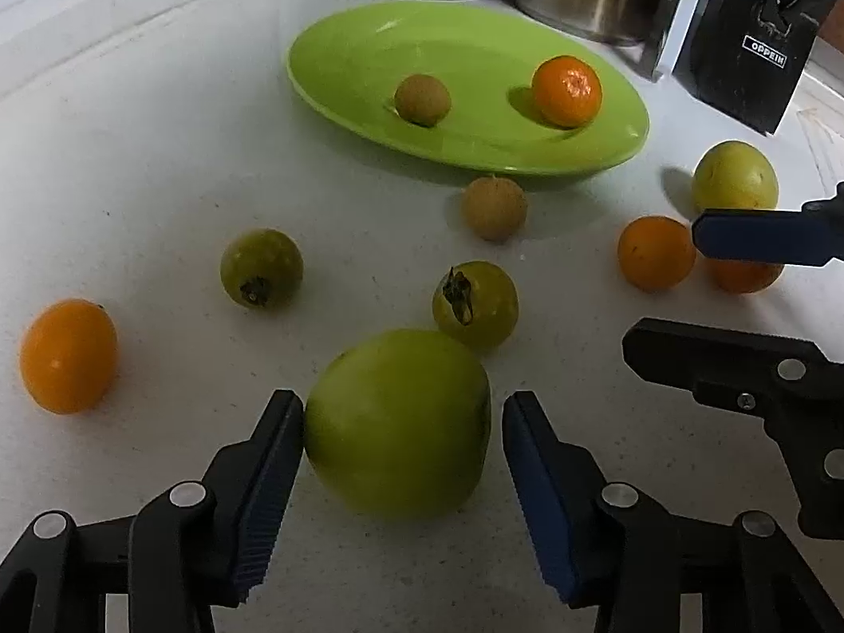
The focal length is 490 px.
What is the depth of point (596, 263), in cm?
20.1
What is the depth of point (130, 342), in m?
0.154
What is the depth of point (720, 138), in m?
0.306
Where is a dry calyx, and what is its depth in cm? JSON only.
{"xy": [459, 290], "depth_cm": 15.2}
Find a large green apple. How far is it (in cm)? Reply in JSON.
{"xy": [397, 421], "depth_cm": 10.0}
